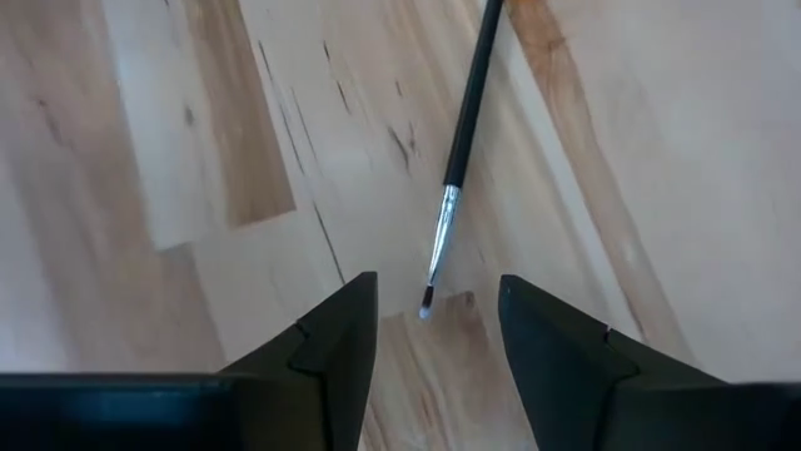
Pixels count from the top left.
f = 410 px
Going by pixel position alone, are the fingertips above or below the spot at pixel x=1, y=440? Above
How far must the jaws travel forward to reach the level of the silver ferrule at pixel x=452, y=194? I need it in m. Around 0.026 meters
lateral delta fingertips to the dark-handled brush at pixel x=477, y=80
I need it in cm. 1.4 centimeters to the right
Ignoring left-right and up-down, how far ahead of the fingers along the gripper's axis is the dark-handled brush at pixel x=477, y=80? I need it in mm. Around 45 millimeters
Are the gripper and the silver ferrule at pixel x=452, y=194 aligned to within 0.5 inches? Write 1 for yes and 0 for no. 0
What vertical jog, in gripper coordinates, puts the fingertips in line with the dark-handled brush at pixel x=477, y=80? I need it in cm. 5.6 centimeters up
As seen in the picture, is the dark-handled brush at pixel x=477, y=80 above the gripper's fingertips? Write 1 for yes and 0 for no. 1
